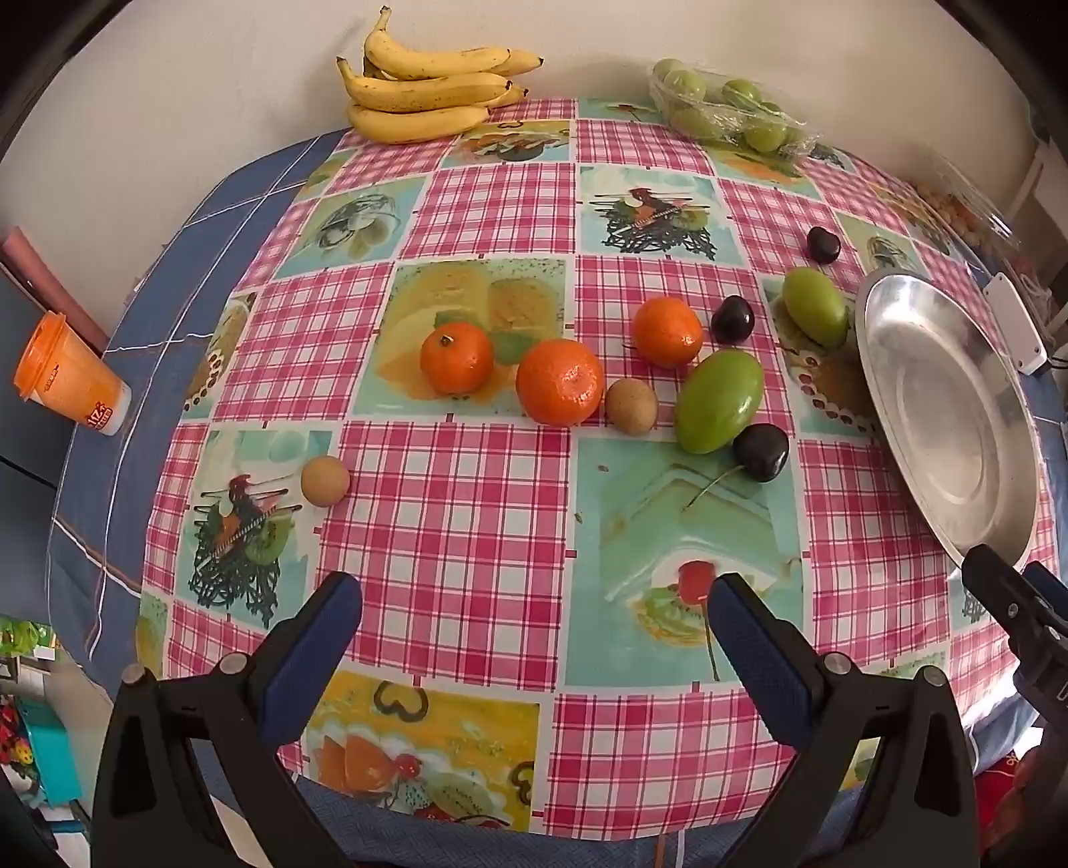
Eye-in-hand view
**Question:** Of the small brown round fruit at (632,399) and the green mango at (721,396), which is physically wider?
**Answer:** The green mango

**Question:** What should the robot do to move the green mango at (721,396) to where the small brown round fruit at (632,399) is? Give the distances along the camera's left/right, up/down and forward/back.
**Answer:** Left by 3.9 cm; down by 0.2 cm; forward by 1.0 cm

